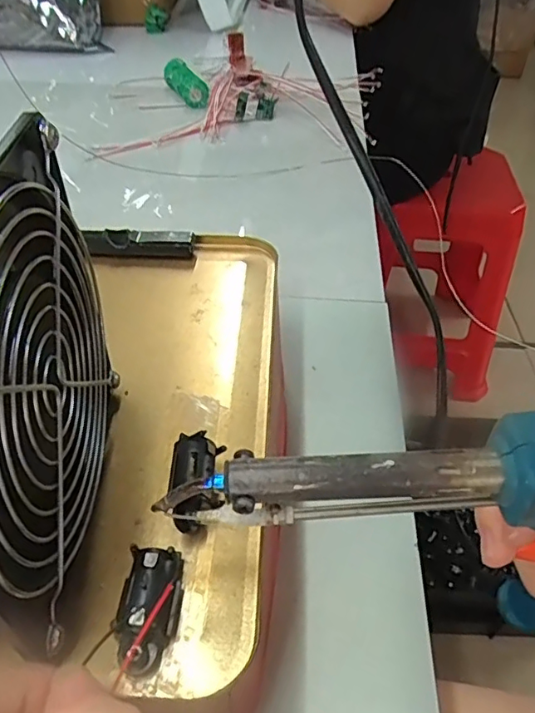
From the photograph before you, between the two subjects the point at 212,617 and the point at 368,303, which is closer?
the point at 212,617

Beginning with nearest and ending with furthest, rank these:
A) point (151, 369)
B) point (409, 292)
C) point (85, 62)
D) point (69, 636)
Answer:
point (69, 636) < point (151, 369) < point (85, 62) < point (409, 292)

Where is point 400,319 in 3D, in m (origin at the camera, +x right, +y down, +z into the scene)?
(0.398, -0.110, 1.622)

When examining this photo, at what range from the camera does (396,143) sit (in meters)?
1.075

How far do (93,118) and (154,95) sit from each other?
20.3 centimetres

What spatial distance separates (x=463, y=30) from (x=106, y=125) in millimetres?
565

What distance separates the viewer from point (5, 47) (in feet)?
2.449

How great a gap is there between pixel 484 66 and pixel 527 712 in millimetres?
893

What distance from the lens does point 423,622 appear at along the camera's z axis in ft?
0.739

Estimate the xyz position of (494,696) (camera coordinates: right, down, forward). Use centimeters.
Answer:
(16.4, 24.6, 39.3)

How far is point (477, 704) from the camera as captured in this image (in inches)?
15.53

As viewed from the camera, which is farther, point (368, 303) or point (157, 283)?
point (368, 303)

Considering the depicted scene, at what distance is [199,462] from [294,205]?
1.057 ft

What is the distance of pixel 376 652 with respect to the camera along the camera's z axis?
0.223 m

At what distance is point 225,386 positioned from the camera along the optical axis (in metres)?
0.247

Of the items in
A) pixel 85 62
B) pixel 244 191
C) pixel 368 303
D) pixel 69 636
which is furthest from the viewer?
pixel 85 62

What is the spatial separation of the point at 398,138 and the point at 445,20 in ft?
0.853

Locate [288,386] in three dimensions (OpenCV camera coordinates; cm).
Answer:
(1.3, 1.8, 32.4)

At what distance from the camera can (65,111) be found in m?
0.811

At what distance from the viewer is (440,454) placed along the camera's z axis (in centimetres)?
16.0

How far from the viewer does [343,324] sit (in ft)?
1.212

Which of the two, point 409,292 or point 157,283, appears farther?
point 409,292

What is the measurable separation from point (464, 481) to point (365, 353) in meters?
0.198
